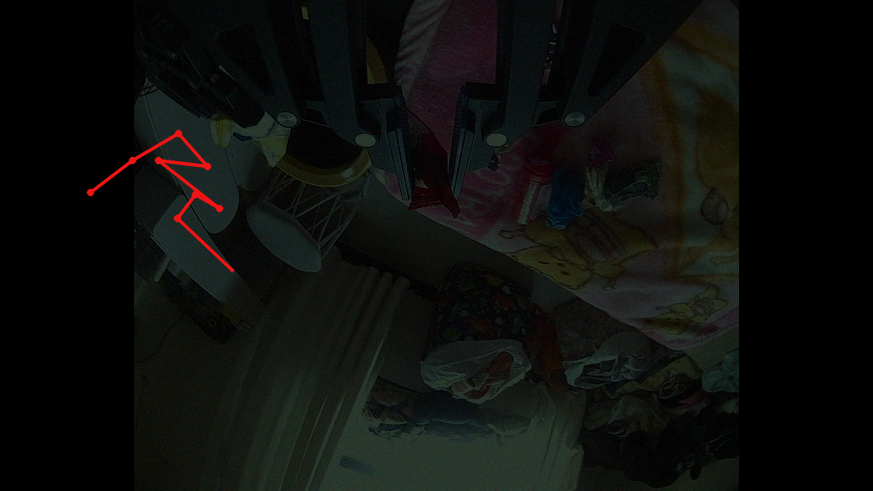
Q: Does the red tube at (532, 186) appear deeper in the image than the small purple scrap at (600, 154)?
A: yes
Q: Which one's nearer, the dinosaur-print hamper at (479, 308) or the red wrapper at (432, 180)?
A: the red wrapper
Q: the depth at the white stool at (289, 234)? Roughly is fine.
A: 72 cm
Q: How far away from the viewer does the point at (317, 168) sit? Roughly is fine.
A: 34 cm
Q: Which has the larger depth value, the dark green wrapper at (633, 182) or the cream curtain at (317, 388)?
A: the cream curtain
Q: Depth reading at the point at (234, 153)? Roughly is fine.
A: 54 cm
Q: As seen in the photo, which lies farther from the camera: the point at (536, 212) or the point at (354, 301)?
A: the point at (354, 301)
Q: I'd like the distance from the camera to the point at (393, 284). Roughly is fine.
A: 137 cm
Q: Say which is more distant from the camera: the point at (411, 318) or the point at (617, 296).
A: the point at (411, 318)
